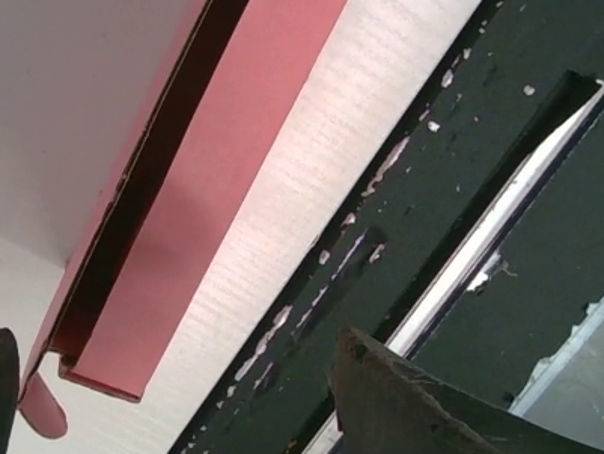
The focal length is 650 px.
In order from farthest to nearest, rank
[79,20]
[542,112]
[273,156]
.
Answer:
[542,112] → [273,156] → [79,20]

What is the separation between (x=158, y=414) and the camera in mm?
267

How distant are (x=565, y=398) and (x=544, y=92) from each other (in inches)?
5.51

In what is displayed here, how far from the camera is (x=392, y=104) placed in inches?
10.08

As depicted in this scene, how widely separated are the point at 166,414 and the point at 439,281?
12.7 centimetres

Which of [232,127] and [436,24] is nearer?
[232,127]

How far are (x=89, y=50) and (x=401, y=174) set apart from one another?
126mm

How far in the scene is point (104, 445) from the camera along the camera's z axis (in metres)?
0.265

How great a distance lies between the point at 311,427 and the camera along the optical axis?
0.946 feet

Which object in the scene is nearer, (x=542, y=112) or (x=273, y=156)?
(x=273, y=156)

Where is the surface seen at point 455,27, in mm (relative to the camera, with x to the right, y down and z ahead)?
(54, -72, 254)

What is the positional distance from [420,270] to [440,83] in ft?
0.245

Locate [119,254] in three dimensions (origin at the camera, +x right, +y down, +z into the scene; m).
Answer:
(-0.046, 0.007, 0.159)

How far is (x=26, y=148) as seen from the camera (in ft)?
0.726

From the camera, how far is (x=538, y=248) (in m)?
0.286

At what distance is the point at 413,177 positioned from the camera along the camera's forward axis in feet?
0.871

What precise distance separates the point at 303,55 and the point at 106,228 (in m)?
0.065

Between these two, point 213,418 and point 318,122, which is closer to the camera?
point 318,122

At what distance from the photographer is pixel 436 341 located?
0.941ft

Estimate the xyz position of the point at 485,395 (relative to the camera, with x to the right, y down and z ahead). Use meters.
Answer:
(0.080, 0.075, 0.303)

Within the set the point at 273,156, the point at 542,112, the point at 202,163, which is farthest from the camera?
the point at 542,112

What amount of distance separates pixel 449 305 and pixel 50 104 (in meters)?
0.180

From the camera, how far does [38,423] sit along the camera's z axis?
149 mm
